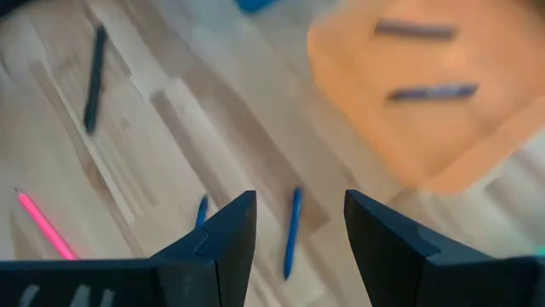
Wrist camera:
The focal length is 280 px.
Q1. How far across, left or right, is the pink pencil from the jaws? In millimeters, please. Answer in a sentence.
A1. The sideways correction needed to align the end effector with the pink pencil is 247 millimetres left.

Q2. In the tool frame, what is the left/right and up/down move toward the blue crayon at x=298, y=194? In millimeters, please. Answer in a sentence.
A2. The sideways and vertical offset from the gripper's axis to the blue crayon at x=298, y=194 is 9 millimetres right and 81 millimetres down.

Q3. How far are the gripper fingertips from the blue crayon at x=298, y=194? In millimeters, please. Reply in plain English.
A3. Straight-line range from the fingertips to the blue crayon at x=298, y=194: 173 millimetres.

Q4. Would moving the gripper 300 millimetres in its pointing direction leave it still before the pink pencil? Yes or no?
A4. No

